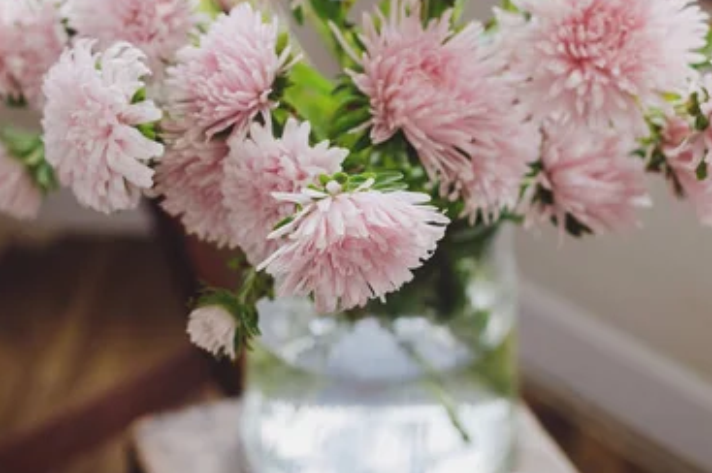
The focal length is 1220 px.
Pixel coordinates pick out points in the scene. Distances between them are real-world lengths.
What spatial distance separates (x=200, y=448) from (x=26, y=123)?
3.42ft

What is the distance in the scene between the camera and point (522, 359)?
174 centimetres

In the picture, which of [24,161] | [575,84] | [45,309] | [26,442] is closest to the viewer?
[575,84]

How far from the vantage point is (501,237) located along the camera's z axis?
32.5 inches

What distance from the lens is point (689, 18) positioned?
1.93 feet

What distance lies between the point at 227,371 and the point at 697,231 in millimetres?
620

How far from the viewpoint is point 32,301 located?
1895mm

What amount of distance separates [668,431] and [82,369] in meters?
0.82

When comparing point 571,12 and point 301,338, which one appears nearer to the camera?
point 571,12

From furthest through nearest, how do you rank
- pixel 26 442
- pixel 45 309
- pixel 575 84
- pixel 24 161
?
pixel 45 309, pixel 26 442, pixel 24 161, pixel 575 84

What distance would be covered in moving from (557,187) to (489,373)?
0.73 feet

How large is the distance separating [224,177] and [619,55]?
200 mm

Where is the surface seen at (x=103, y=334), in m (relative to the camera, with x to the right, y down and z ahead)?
(-0.38, 0.15, 1.83)

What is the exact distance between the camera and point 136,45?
63 cm

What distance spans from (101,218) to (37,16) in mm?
1382

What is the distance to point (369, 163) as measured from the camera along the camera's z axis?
0.68 m

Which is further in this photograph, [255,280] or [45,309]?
[45,309]

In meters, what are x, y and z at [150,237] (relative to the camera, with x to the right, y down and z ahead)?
(-0.34, 0.00, 2.03)

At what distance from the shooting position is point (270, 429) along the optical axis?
85 centimetres

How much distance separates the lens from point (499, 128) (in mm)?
598

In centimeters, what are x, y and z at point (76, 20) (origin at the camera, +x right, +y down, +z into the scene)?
(-15, -11, 65)

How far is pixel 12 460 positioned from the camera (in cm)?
142
